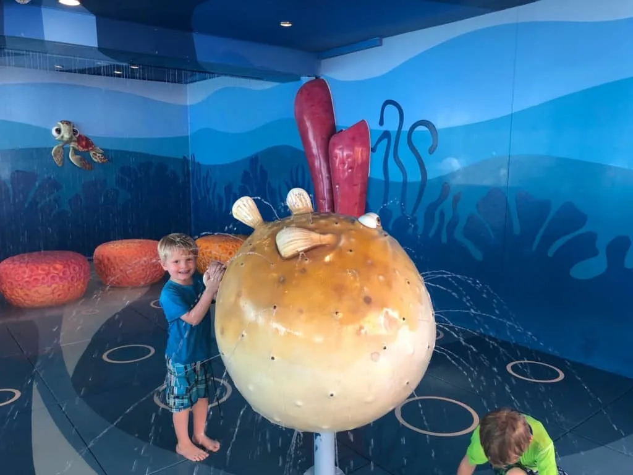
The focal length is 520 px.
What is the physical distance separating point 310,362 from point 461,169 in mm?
3206

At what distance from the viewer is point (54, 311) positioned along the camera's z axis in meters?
4.60

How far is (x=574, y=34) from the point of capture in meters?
3.28

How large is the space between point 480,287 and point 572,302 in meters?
0.69

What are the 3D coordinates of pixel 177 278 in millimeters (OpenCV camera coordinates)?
(-567, 167, 2129)

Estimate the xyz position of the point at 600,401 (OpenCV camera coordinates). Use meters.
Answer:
(1.60, 0.92, 2.94)

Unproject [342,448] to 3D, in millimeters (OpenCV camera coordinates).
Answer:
(122, 978, 2430)

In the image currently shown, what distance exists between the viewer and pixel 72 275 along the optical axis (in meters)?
4.78

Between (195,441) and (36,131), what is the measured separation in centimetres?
509

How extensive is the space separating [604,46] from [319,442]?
2.92 meters

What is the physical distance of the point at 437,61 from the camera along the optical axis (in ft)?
13.3

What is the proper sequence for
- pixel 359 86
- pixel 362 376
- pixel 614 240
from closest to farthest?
pixel 362 376 < pixel 614 240 < pixel 359 86

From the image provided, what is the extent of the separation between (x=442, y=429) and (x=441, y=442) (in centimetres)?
12

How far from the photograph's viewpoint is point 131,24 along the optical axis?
3637mm

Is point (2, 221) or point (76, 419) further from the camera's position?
point (2, 221)

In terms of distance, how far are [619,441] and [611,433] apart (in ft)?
0.24

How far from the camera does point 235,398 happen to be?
291cm

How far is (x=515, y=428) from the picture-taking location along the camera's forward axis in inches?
60.7

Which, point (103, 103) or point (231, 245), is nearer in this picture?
point (231, 245)

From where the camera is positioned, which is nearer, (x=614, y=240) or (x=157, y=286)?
(x=614, y=240)

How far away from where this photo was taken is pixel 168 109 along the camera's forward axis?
708 centimetres

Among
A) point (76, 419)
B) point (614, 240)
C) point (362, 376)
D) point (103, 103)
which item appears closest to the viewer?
point (362, 376)

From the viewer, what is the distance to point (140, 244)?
5.54m
